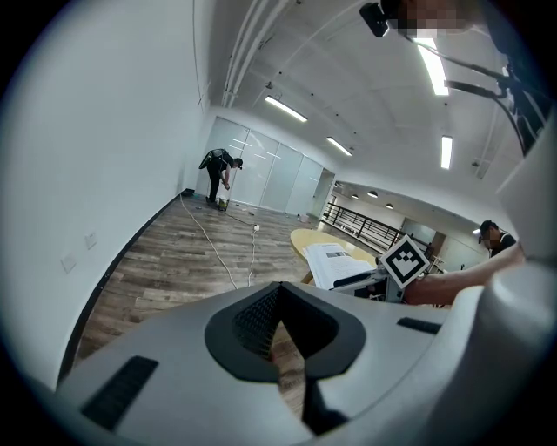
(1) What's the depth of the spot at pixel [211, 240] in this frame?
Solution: Roughly 5 feet.
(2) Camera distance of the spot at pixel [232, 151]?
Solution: Roughly 12 feet.
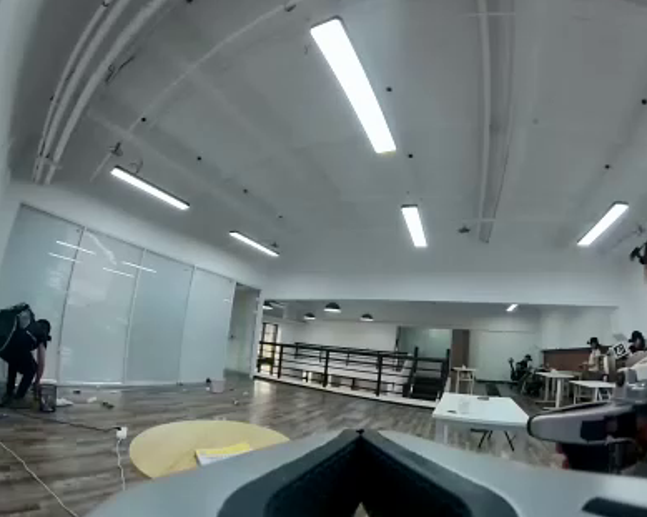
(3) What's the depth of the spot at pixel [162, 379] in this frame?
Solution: Roughly 13 feet.
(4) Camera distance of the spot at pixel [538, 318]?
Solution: Roughly 16 feet.
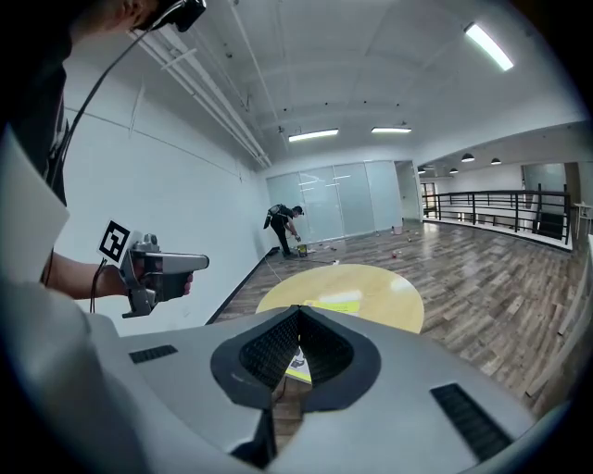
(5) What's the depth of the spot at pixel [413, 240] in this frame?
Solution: Roughly 9 feet.
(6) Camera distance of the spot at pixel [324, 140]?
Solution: Roughly 13 feet.
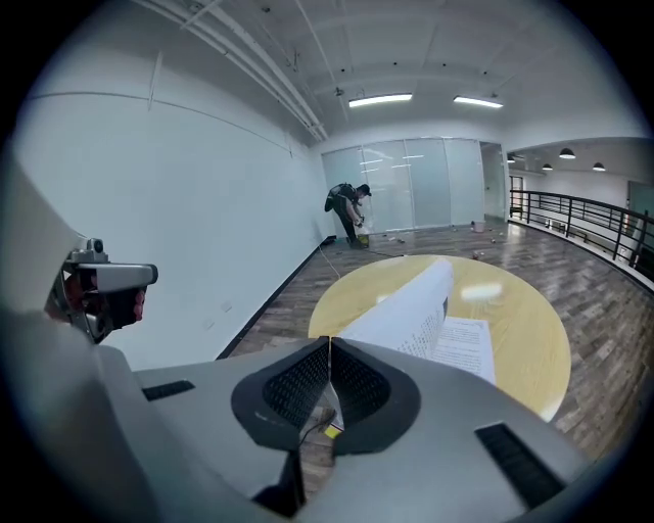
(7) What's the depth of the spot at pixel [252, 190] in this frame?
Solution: Roughly 5 feet.
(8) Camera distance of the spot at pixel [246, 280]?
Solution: Roughly 5 feet.
